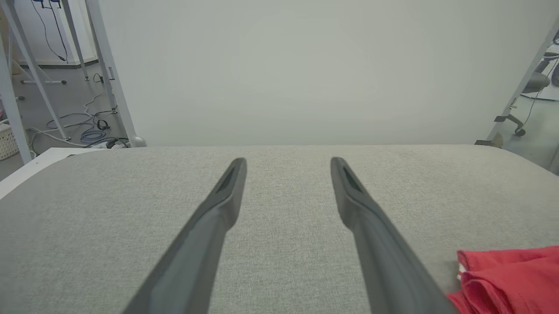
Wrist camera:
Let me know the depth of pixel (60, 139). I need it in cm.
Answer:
109.4 cm.
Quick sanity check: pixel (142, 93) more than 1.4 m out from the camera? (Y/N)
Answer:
N.
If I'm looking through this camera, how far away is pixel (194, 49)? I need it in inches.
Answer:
21.0 in.
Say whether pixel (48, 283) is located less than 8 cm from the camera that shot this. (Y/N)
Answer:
N.
